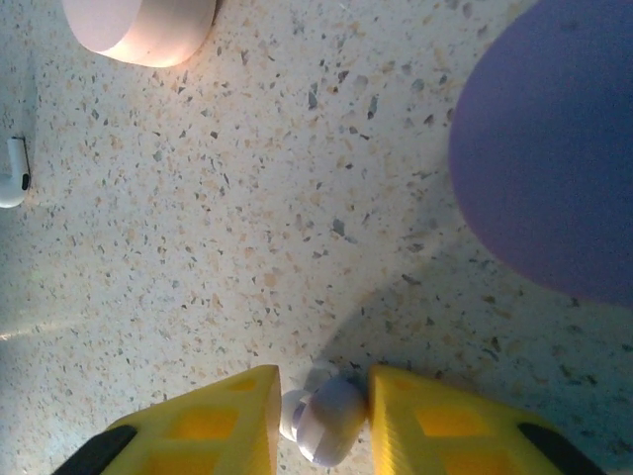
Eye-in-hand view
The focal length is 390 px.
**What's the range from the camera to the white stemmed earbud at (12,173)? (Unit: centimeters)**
around 17.7 cm

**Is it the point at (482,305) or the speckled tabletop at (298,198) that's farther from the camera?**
the speckled tabletop at (298,198)

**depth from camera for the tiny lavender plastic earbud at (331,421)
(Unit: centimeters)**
around 8.9 cm

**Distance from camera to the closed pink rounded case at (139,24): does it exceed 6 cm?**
yes

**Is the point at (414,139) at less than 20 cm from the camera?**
yes

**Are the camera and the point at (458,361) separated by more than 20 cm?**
no

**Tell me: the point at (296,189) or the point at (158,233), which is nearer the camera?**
the point at (296,189)

